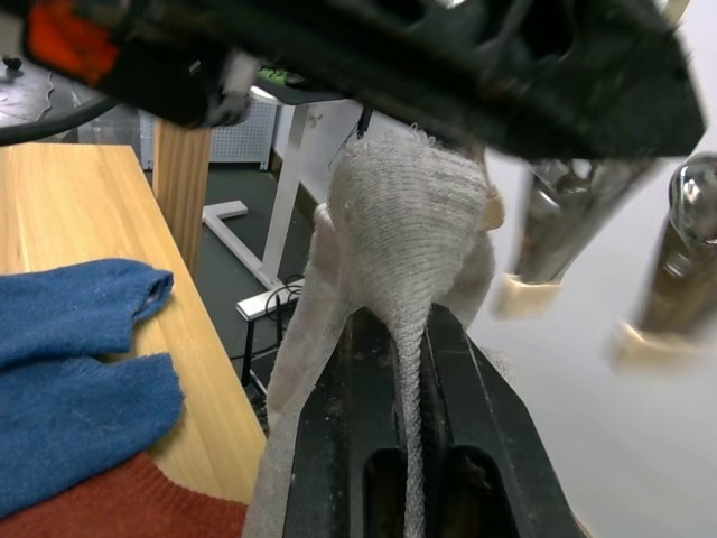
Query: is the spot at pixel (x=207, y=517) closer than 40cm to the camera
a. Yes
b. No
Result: a
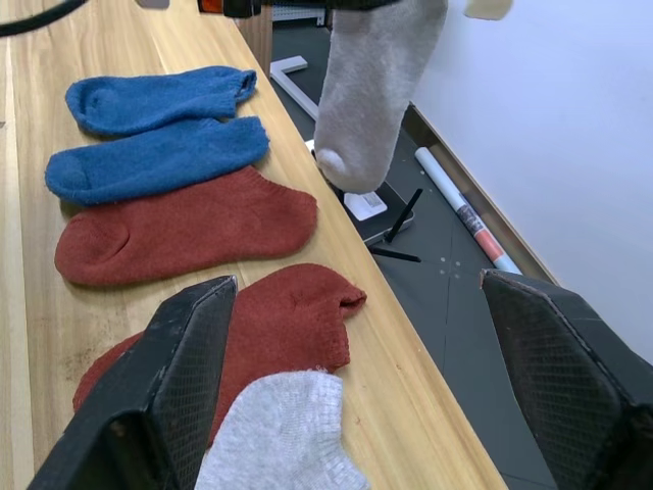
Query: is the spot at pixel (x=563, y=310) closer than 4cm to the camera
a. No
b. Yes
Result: a
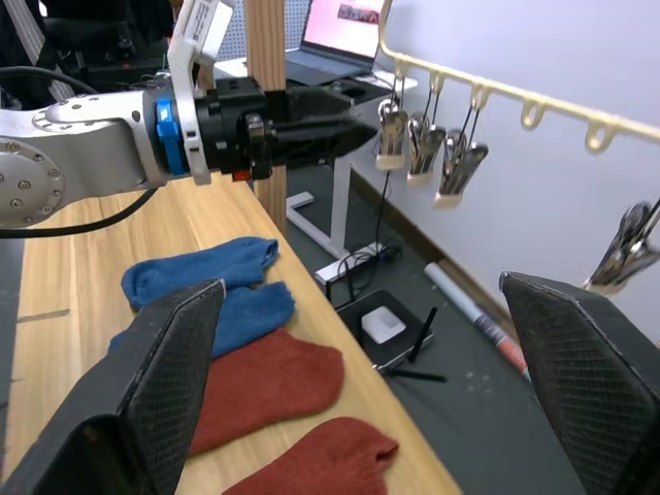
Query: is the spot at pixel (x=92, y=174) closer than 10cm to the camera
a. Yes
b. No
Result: b
